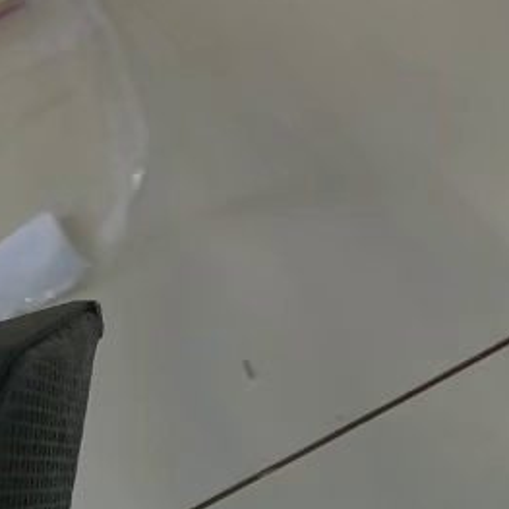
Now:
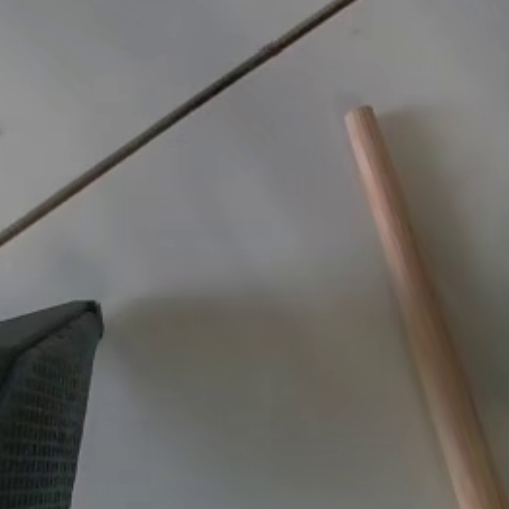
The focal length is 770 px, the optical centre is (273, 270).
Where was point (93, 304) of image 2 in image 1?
on the gripper
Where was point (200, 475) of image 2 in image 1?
out of view
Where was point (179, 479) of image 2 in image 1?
out of view
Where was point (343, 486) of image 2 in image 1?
out of view
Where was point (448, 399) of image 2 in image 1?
out of view
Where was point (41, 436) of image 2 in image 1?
on the gripper
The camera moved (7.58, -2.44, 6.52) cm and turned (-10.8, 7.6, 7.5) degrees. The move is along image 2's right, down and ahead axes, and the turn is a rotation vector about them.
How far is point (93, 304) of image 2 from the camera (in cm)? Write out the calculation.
Match in image 1: it moves with the camera, so can't triangulate
Depth by eye: about 10.9 cm
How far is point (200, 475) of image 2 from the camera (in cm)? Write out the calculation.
Match in image 1: out of view, so can't triangulate
Depth by eye: about 10.6 cm
